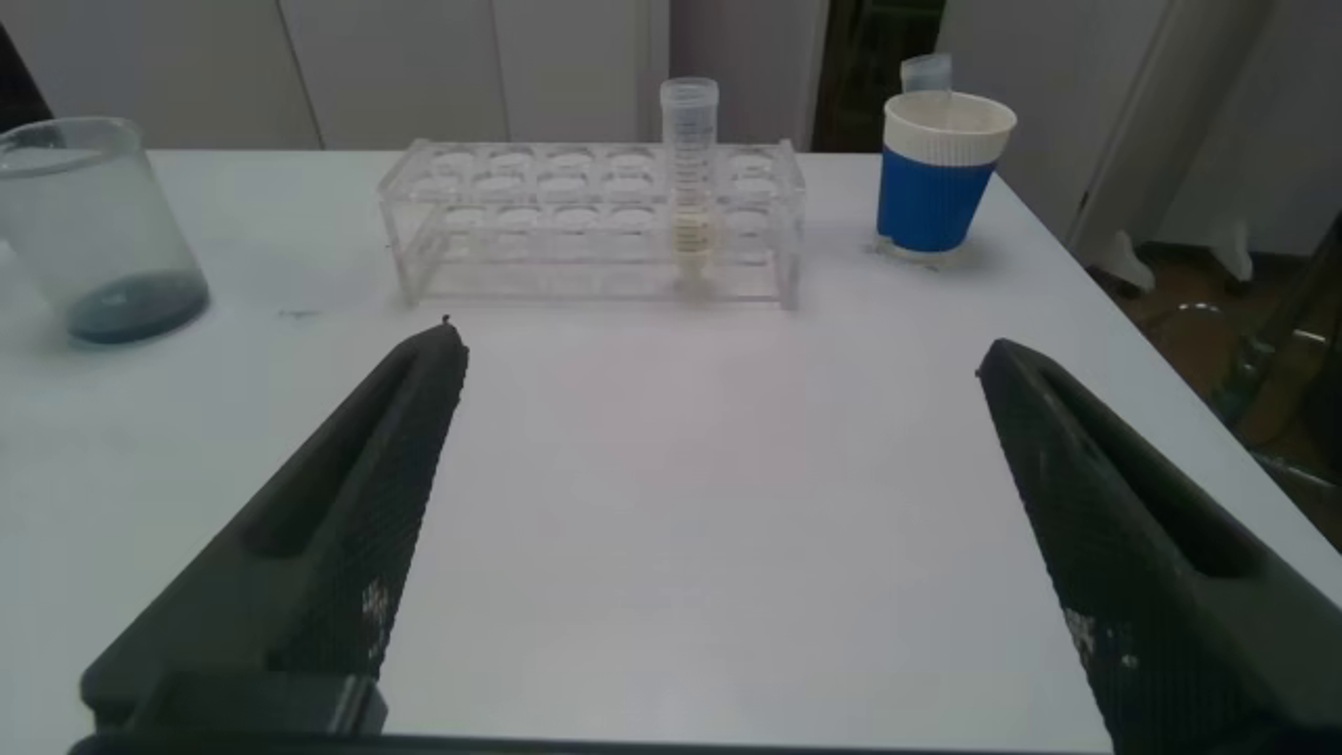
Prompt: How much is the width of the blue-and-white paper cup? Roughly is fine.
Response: About 62 mm

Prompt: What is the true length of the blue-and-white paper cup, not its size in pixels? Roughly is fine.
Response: About 103 mm

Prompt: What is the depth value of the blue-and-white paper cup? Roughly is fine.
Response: About 435 mm

